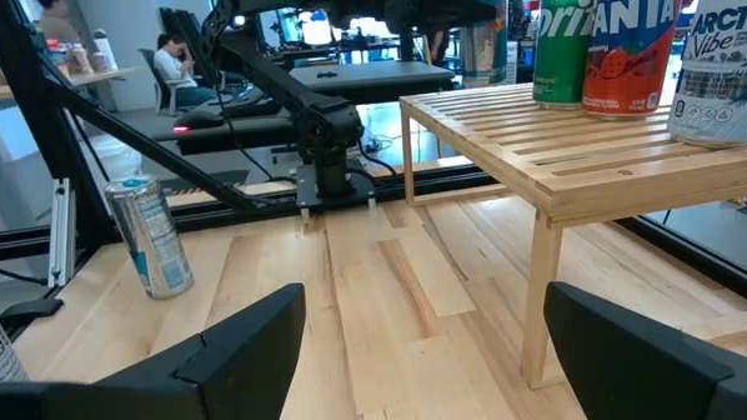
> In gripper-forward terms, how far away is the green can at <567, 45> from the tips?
Approx. 34 centimeters.
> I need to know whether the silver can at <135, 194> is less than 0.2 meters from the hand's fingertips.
No
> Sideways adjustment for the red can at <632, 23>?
Best guess: 19 centimeters right.
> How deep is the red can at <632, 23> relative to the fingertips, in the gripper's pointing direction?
27 centimeters in the pointing direction.
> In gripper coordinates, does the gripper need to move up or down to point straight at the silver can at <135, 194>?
Go down.
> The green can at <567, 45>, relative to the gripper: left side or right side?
Looks like right.
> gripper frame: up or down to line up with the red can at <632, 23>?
The gripper should go up.
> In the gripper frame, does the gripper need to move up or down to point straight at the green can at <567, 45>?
Shift up.
